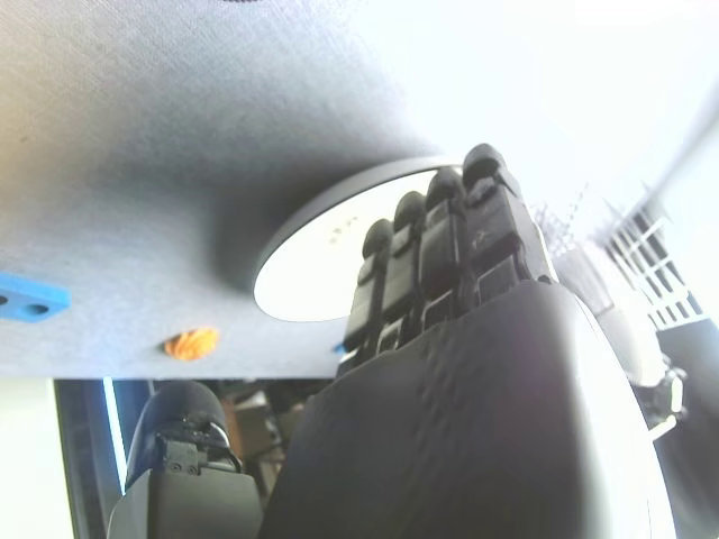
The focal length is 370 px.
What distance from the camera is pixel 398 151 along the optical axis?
207 mm

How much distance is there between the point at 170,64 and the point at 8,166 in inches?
2.69

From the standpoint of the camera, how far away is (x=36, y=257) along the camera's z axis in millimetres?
166

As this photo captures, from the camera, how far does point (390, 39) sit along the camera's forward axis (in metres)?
0.14

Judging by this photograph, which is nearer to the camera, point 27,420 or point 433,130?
point 433,130

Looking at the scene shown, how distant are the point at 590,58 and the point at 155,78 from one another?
218mm

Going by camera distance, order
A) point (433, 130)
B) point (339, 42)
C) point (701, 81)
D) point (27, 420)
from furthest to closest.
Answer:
point (27, 420)
point (701, 81)
point (433, 130)
point (339, 42)

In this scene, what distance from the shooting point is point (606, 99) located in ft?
0.82

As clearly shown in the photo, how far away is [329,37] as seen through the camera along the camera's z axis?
0.439 ft

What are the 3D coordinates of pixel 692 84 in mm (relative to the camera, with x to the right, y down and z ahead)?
(241, -158, 282)

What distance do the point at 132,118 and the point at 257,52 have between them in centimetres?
5.0

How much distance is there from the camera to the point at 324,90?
0.501 feet

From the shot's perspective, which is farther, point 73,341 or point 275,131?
point 73,341

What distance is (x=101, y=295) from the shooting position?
21.3cm

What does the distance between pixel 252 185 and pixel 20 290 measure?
119 millimetres

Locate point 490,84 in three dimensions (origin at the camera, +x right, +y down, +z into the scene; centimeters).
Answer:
(5.5, -10.5, 19.1)

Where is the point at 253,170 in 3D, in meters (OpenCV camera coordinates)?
(-0.062, -0.055, 0.176)

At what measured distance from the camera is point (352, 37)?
0.14 metres

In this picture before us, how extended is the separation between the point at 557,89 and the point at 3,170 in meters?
0.27

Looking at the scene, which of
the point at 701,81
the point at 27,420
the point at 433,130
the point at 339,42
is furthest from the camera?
the point at 27,420

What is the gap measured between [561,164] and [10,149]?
1.113ft

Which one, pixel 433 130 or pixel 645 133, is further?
pixel 645 133

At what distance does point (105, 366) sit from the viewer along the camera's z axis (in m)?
0.30
